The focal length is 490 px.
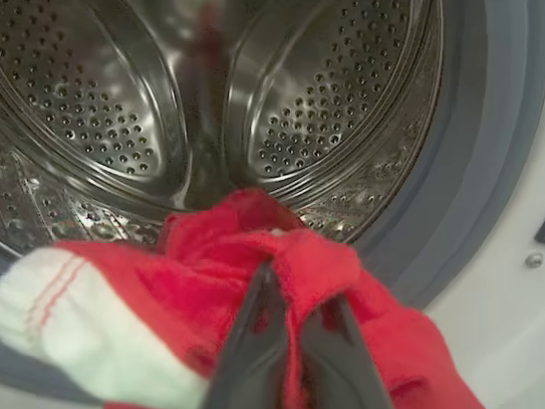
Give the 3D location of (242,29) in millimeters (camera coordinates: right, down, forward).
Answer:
(-32, -186, 535)

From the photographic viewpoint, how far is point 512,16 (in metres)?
0.189

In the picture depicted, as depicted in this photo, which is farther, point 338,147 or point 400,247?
point 338,147

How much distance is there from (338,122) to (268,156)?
0.094 m

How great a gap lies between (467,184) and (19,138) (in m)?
0.519

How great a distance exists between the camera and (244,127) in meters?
0.584

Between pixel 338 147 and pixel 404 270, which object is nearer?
pixel 404 270

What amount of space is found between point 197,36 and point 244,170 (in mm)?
162

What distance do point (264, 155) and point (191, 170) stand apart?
0.300 feet

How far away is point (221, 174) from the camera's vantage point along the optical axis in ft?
2.001

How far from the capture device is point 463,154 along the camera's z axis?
22.4cm

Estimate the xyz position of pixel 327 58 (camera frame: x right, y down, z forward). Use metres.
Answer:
(0.062, -0.161, 0.552)

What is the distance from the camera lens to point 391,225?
0.275 m

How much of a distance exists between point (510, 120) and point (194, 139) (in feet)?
1.405

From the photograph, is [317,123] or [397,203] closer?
[397,203]

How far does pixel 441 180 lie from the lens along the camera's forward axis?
0.788ft

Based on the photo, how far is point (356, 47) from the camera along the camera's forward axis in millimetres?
545

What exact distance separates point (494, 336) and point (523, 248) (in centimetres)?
6.1

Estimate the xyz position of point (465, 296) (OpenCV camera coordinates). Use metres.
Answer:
(0.105, 0.051, 0.262)

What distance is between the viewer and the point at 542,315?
26.9 centimetres

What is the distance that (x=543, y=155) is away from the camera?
222 millimetres
